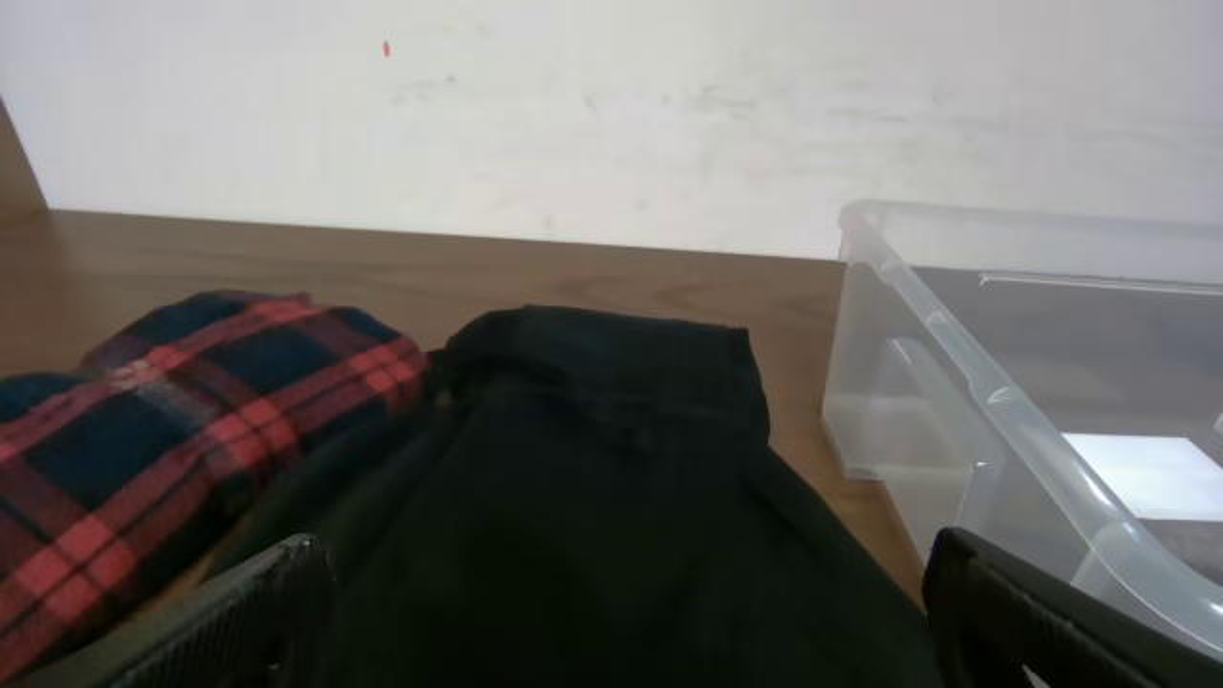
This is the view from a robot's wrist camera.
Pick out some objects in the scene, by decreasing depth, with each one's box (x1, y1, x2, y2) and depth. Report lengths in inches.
1. clear plastic bin: [824, 201, 1223, 659], 16.2 in
2. black cloth: [218, 308, 940, 686], 10.9 in
3. red plaid cloth: [0, 292, 428, 682], 10.0 in

